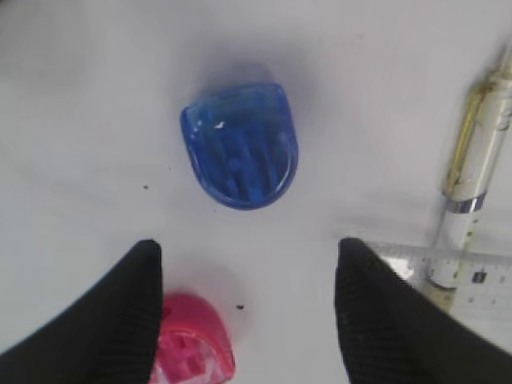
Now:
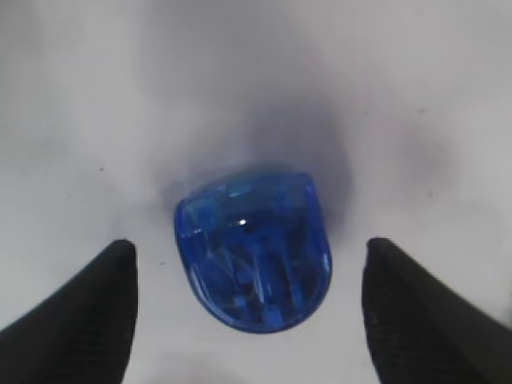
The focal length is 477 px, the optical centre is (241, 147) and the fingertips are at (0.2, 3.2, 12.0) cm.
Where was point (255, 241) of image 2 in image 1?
[242, 134]
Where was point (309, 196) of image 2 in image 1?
[281, 98]
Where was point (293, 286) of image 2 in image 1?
[270, 168]
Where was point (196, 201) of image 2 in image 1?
[196, 107]
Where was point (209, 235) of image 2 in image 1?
[207, 133]
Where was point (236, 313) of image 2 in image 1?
[228, 192]
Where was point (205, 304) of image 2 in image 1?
[205, 188]
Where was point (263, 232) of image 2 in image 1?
[248, 127]
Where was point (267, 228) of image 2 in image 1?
[251, 124]
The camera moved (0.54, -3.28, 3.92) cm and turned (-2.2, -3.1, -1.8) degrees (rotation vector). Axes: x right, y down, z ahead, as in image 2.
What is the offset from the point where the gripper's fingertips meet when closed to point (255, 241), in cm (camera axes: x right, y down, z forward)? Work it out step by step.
In image 1: (242, 134)
Lens distortion: small
With the camera's turn undone = (242, 134) rotated by (2.2, 3.1, 1.8) degrees = (269, 116)
Shift in y = 116 - 241 = -125 px
Pixels from centre = 116 - 147 = -31 px
Depth = (focal length * move down - pixels from centre * move ahead) / shift = (477 * (-3.28) - (-31) * 3.92) / (-125) = (-1564.56 - (-121.52)) / (-125) = -1443.04 / (-125) = 11.5 cm
Right of the camera = (x - centre x) * depth / focal length = (255 - 241) * 11.5 / 477 = 0.3 cm
Down from the camera = (y - centre y) * depth / focal length = (241 - 147) * 11.5 / 477 = 2.3 cm
Offset = (right, down, depth) - fingertips = (0.3, 2.3, 11.5) - (0.2, 3.2, 12.0) = (0.1, -0.9, -0.5) cm
Would the fingertips close on that exact spot? maybe
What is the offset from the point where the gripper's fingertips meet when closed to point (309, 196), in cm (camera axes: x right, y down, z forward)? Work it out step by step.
In image 1: (281, 98)
Lens distortion: small
With the camera's turn undone = (281, 98) rotated by (2.2, 3.1, 1.8) degrees = (309, 81)
Shift in y = 81 - 196 = -115 px
Pixels from centre = 81 - 147 = -66 px
Depth = (focal length * move down - pixels from centre * move ahead) / shift = (477 * (-3.28) - (-66) * 3.92) / (-115) = (-1564.56 - (-258.72)) / (-115) = -1305.84 / (-115) = 11.4 cm
Right of the camera = (x - centre x) * depth / focal length = (309 - 241) * 11.4 / 477 = 1.6 cm
Down from the camera = (y - centre y) * depth / focal length = (196 - 147) * 11.4 / 477 = 1.2 cm
Offset = (right, down, depth) - fingertips = (1.6, 1.2, 11.4) - (0.2, 3.2, 12.0) = (1.4, -2.0, -0.6) cm
Would the fingertips close on that exact spot? no
